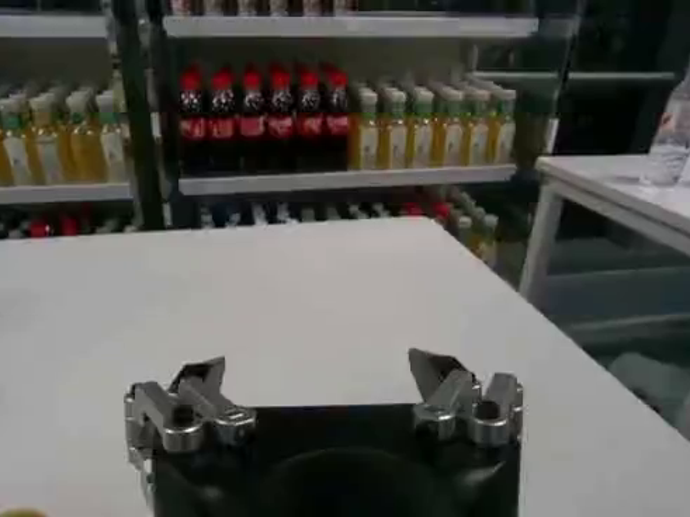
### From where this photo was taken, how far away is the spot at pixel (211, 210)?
It's roughly 131.7 cm from the lens.

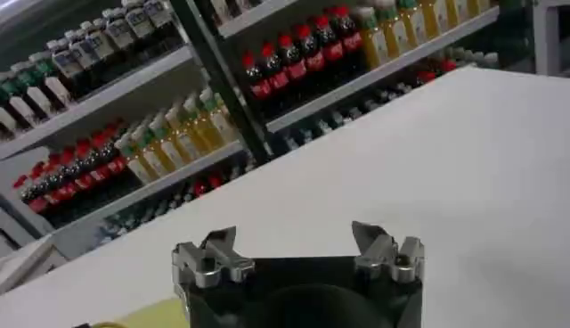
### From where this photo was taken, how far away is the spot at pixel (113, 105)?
It's roughly 128.2 cm from the lens.

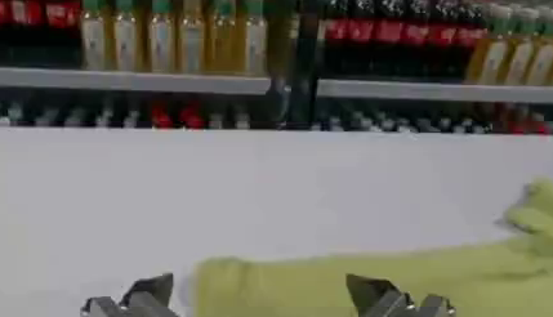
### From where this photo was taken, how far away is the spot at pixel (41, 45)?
It's roughly 91.5 cm from the lens.

